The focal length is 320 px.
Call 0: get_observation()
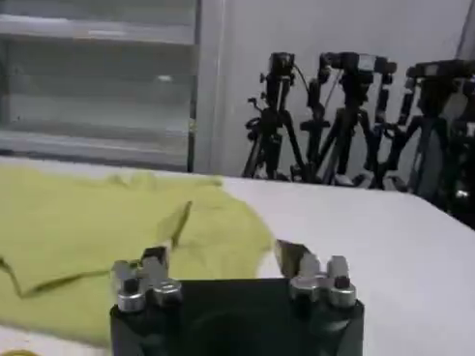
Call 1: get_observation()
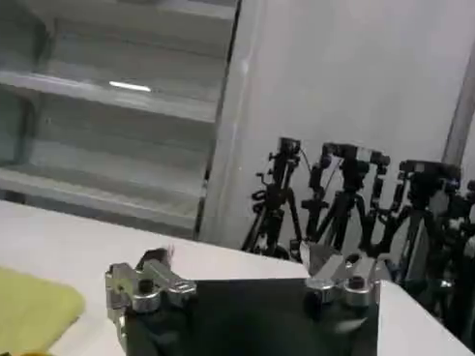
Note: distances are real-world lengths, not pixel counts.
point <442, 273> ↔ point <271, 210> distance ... 60.5cm
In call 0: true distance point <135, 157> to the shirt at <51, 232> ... 69.8cm
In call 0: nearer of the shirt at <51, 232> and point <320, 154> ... the shirt at <51, 232>
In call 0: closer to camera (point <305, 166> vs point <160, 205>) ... point <160, 205>
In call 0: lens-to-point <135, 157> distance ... 99.6cm
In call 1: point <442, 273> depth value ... 105.9cm
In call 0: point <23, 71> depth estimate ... 131.0cm
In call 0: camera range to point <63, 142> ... 101.9cm
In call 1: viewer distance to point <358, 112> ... 157.2cm
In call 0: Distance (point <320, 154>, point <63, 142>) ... 87.0cm
